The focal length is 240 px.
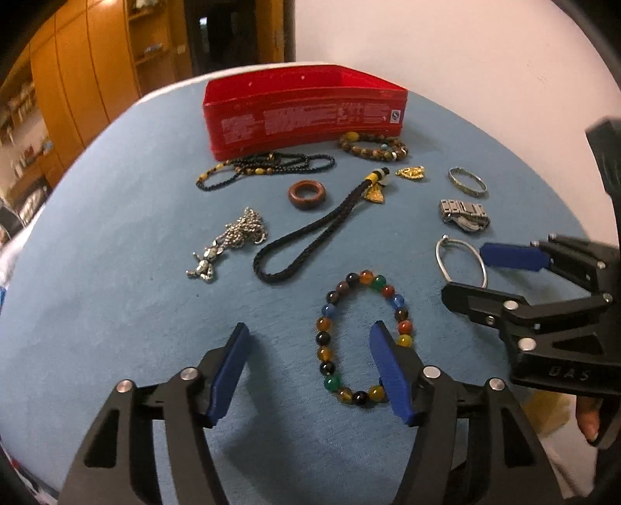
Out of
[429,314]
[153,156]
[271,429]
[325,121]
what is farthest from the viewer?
[153,156]

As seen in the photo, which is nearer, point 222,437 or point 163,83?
point 222,437

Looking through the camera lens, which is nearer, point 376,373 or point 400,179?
point 376,373

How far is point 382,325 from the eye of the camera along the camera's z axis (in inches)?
4.14

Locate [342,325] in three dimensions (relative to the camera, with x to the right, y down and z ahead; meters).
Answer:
(0.017, 0.032, 0.122)

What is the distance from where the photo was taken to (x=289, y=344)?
11.5cm

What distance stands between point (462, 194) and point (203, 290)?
24.0cm

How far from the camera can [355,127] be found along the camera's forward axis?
0.243 meters

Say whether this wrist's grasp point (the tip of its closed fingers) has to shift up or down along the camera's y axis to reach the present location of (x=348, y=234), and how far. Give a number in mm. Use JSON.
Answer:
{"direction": "up", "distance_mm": 54}

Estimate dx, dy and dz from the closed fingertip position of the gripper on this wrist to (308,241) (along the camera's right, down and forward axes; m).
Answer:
(-0.001, -0.049, 0.025)

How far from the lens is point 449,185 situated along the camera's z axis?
20.2cm

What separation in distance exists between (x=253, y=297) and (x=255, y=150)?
0.568 feet

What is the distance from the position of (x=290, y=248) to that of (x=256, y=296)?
3.9 cm

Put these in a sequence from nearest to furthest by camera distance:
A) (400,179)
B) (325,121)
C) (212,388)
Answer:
(212,388)
(400,179)
(325,121)

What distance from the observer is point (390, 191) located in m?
0.190

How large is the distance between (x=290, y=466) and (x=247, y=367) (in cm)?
5.5

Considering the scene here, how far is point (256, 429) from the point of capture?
89 mm

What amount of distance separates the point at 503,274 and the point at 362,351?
13.1 cm

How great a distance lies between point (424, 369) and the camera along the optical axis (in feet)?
0.235

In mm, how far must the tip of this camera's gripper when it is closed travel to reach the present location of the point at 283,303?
19

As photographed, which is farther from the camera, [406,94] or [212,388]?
[406,94]

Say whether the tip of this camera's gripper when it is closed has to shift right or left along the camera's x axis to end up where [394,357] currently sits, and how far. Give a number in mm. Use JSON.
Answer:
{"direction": "right", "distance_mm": 33}

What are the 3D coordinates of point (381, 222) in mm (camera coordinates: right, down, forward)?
(52, -30, 167)

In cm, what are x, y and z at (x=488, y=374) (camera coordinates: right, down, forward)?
(10.5, 6.5, 9.9)

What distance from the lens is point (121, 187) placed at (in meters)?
0.211

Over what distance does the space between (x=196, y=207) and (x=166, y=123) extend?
13.08 inches

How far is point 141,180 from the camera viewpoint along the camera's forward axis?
214 millimetres
